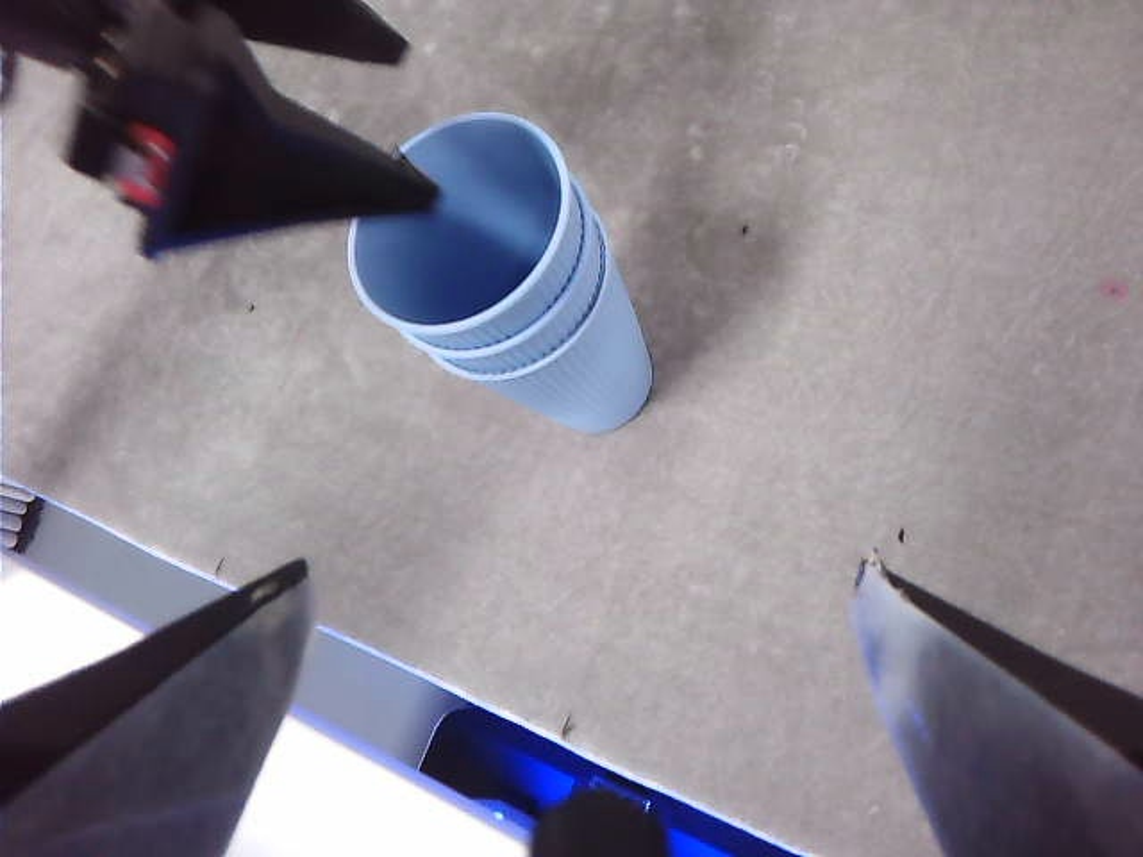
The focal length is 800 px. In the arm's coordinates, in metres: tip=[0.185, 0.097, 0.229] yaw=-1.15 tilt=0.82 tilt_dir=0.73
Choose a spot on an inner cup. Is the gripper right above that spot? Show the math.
Inner cup: pixel (438, 266)
Where the gripper would land: (749, 694)
Gap right in the picture: about -0.092 m
Gap up in the picture: about 0.146 m
Picture right, in the arm's axes = (cos(yaw), sin(yaw)) = (cos(-1.15), sin(-1.15)) = (0.408, -0.913)
Picture up, in the arm's axes = (-sin(yaw), cos(yaw)) = (0.913, 0.408)
Move = gap right * picture right + gap up * picture up = -0.092 * (0.408, -0.913) + 0.146 * (0.913, 0.408) = (0.096, 0.144) m
Goal = tip + move = (0.185, 0.097) + (0.096, 0.144) = (0.281, 0.241) m
Distance to move = sqrt(0.096^2 + 0.144^2) = 0.173 m
Lined up (within 0.02 m)? 0.173 >= 0.02, so no
